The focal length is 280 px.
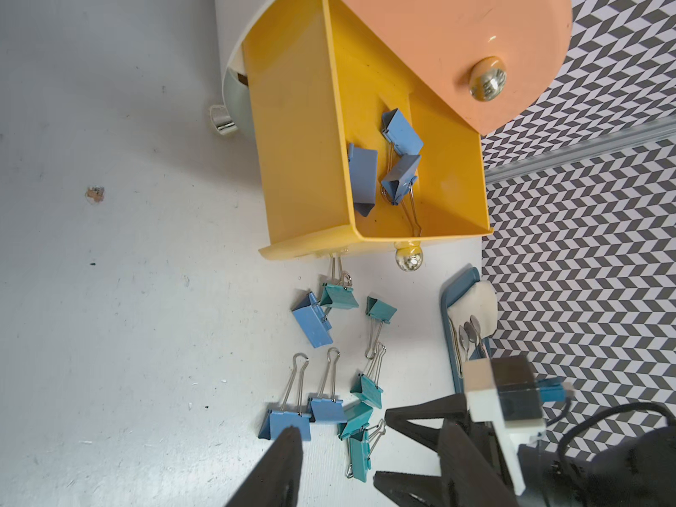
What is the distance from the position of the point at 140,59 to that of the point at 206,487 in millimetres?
324

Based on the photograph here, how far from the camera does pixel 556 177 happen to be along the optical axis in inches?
29.65

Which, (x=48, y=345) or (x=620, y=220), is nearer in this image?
(x=48, y=345)

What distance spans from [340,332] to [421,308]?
21.8 cm

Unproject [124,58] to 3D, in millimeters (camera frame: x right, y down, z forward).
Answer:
(-156, -134, 231)

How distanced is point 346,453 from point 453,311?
0.363m

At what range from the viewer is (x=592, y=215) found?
2.237ft

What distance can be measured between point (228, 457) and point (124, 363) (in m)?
0.118

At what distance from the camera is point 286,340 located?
12.03 inches

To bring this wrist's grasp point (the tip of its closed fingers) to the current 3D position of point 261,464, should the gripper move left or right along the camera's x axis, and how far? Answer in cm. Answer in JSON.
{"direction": "left", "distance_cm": 2.7}

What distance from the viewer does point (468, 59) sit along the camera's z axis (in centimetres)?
17.8

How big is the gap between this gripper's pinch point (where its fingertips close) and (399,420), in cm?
21.7

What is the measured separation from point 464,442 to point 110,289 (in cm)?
23.5

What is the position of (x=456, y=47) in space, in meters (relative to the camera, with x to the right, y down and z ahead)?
(0.070, -0.112, 0.169)

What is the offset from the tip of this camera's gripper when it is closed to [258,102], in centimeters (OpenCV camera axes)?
(-5.2, -13.9, 8.5)

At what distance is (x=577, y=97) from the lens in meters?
0.584

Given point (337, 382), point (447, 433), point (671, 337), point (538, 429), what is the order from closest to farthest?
point (447, 433) → point (538, 429) → point (337, 382) → point (671, 337)

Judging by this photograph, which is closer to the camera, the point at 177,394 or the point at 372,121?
the point at 177,394

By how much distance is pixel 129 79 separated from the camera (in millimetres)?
231

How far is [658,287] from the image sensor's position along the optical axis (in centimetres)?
57.5

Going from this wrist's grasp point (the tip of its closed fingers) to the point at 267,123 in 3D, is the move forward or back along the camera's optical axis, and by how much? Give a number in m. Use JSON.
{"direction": "forward", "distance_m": 0.082}

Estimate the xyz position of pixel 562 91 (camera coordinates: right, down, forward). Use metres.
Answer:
(0.465, -0.314, 0.575)

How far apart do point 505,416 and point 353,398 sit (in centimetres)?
23.1

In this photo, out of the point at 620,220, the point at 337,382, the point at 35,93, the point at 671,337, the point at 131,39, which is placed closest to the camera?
the point at 35,93

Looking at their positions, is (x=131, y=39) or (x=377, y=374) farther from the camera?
(x=377, y=374)

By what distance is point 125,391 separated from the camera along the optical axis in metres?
0.206

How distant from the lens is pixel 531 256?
0.756 metres
